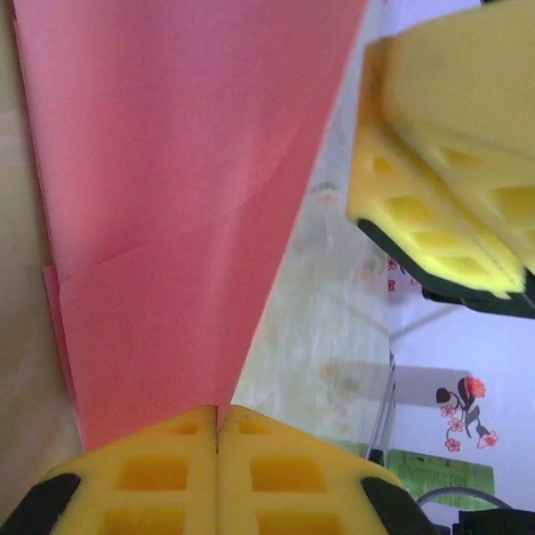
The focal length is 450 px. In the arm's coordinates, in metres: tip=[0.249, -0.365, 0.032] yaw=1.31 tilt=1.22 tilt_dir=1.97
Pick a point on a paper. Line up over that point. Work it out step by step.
Paper: pixel (181, 101)
Spot straight below the gripper: (193, 397)
Offset right in the picture ≈ -0.004 m
Offset up in the picture ≈ 0.065 m
Picture right, in the arm's axes = (cos(yaw), sin(yaw)) = (cos(1.31), sin(1.31)) = (0.258, 0.966)
Picture up, in the arm's axes = (-sin(yaw), cos(yaw)) = (-0.966, 0.258)
Move = offset right × picture right + offset up × picture up = -0.004 × (0.258, 0.966) + 0.065 × (-0.966, 0.258) = (-0.064, 0.013) m
Goal = tip + move = (0.249, -0.365) + (-0.064, 0.013) = (0.185, -0.352) m
Distance to move = √((-0.064)² + 0.013²) = 0.065 m
Lined up already (within 0.02 m)? 0.065 ≥ 0.02, so no
